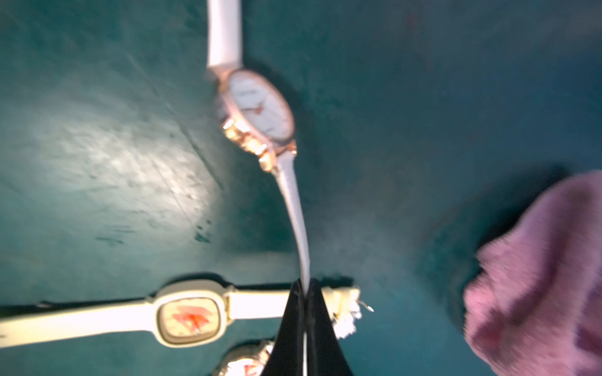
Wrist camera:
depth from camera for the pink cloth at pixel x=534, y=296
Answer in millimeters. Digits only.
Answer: 124
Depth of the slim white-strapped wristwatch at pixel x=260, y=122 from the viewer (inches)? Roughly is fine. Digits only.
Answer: 3
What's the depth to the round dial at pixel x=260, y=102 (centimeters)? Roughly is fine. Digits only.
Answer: 8
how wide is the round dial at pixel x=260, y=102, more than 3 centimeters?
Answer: No
